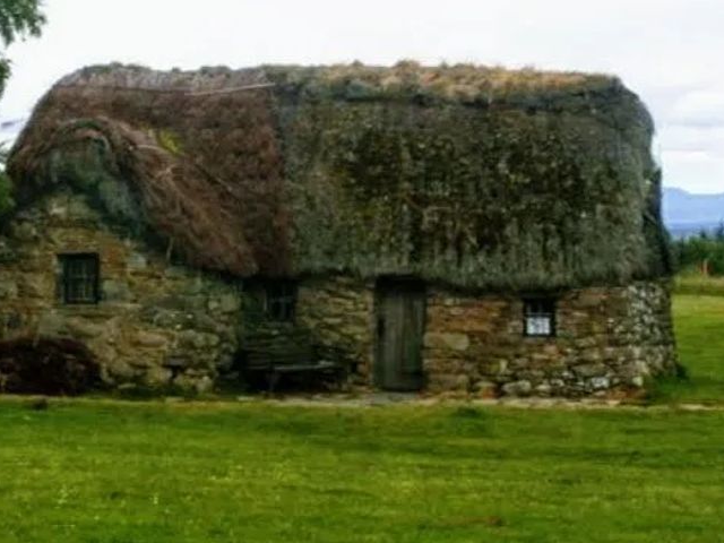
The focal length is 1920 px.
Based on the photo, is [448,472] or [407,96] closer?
[448,472]

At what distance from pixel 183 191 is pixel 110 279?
282 cm

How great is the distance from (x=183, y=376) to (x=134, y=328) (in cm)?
162

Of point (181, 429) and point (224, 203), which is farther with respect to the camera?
point (224, 203)

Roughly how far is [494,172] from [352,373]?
237 inches

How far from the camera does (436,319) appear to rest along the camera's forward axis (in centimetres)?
4709

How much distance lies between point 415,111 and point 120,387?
10297 mm

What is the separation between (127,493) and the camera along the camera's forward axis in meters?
27.9

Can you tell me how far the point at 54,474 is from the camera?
2954cm

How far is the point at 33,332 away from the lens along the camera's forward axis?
45506mm

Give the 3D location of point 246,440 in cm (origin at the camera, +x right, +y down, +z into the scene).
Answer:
(-219, 318, 3628)

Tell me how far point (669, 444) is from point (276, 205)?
13.9 meters

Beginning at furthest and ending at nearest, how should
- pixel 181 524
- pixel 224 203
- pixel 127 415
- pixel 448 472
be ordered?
pixel 224 203, pixel 127 415, pixel 448 472, pixel 181 524

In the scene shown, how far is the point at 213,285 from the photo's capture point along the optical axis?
45.7m

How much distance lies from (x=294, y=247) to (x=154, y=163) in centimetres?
401

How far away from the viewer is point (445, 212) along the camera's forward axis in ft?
154

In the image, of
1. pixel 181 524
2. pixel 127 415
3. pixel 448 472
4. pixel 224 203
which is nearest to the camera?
pixel 181 524

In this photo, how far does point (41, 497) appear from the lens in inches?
1070

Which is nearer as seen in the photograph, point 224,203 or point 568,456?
point 568,456

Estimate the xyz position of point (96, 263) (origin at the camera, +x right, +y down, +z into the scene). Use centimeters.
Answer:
(-628, -19, 4529)

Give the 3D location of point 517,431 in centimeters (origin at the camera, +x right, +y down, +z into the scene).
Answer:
(307, 318, 3888)

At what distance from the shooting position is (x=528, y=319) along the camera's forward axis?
47098mm

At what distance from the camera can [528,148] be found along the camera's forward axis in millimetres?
47703
